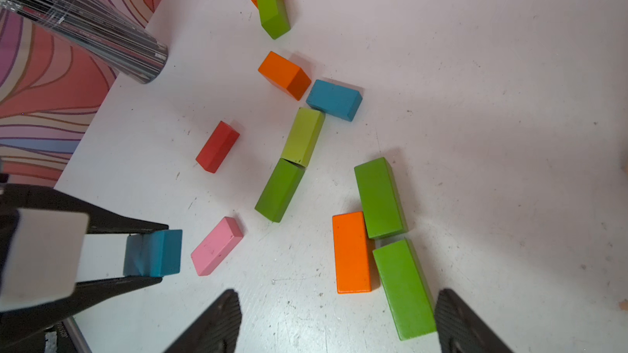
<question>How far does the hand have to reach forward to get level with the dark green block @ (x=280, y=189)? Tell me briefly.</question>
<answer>Around 0.173 m forward.</answer>
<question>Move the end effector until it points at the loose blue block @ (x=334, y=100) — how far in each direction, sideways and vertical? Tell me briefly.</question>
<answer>Correction is 0.009 m left and 0.010 m up.</answer>
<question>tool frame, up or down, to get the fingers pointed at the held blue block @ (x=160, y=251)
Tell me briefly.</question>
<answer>Move the gripper down.</answer>
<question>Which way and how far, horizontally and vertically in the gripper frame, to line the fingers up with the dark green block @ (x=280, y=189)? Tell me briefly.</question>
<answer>Move the gripper 0.067 m left and 0.069 m down.</answer>
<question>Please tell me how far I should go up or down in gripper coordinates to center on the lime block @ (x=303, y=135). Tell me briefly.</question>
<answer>It's 0.024 m down.</answer>
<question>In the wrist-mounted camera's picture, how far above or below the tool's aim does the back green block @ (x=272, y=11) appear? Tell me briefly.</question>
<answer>Approximately 0.093 m up.</answer>
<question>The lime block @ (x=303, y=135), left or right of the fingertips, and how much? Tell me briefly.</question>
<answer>I'd say 0.044 m left.</answer>
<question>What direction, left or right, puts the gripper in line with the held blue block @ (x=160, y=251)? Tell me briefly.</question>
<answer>Left, judging by the image.</answer>
